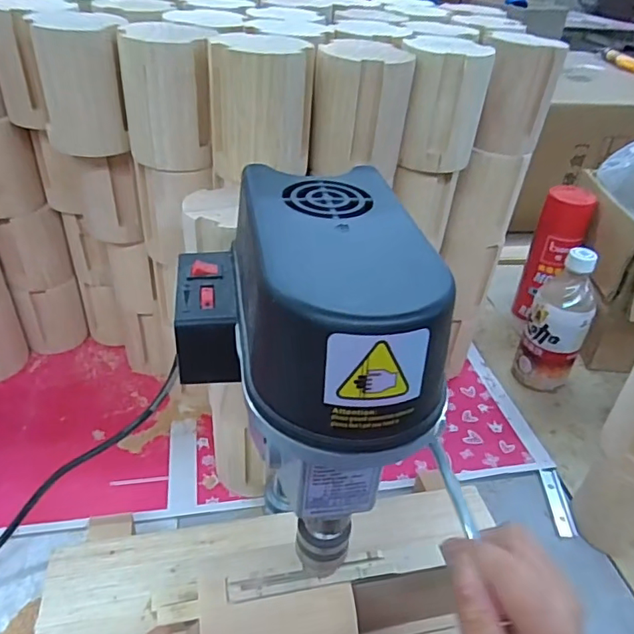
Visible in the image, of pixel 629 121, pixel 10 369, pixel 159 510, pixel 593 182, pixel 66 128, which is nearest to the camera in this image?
pixel 66 128

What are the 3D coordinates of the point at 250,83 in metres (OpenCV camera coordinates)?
(-0.048, -0.168, 0.381)

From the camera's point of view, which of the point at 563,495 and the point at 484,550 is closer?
the point at 484,550

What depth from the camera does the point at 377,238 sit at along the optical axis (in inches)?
9.38

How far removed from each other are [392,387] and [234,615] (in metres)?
0.221

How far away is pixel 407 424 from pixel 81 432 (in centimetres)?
47.9

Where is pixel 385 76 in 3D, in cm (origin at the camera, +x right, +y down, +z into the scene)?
(5.3, -18.6, 40.8)

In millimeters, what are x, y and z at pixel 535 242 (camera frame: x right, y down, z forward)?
(309, -105, 749)

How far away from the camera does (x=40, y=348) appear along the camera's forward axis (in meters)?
0.676

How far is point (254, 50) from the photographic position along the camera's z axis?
1.233ft

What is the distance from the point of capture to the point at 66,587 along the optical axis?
1.370ft

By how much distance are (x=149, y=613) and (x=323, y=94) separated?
1.404 ft

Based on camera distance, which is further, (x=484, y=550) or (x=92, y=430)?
(x=92, y=430)

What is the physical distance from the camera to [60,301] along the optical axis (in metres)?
0.654

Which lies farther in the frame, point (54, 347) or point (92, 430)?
point (54, 347)

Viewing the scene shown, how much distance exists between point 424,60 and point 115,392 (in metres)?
0.490

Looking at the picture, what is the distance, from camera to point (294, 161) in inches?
16.90

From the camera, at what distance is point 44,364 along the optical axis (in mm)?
665

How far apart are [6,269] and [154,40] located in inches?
13.80

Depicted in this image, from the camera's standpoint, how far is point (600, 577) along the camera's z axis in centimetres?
48.6

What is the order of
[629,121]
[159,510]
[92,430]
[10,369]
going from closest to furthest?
[159,510]
[92,430]
[10,369]
[629,121]

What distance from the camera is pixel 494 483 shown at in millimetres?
574

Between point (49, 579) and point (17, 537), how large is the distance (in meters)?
0.074
